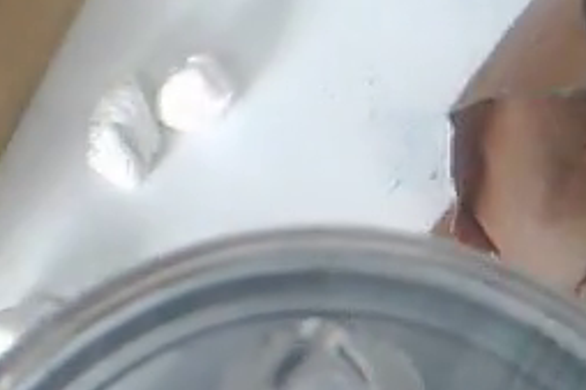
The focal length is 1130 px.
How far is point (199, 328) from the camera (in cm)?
9.6
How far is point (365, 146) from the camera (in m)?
0.303
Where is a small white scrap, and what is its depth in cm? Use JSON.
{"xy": [197, 95], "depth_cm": 29.8}
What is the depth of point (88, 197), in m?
0.304
